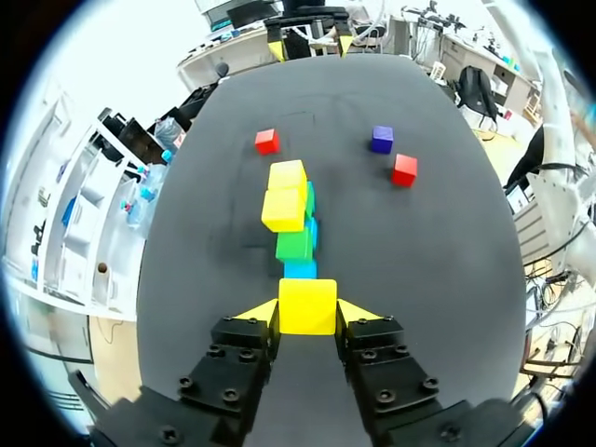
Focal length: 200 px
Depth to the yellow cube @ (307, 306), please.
109 millimeters from the camera.
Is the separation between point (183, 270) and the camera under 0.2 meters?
no
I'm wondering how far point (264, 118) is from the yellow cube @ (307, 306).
Close to 384 millimeters.
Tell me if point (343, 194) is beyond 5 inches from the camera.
yes
